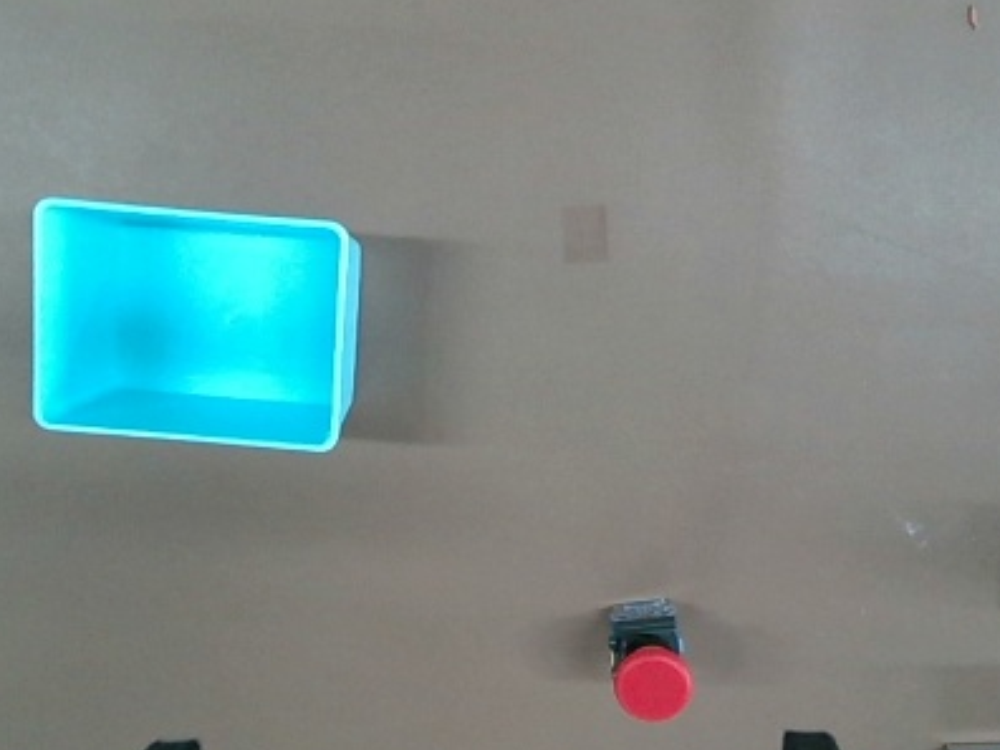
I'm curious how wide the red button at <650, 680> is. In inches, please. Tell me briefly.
Somewhere near 1.5 inches.
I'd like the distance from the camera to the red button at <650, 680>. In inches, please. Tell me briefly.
I'd estimate 18.9 inches.
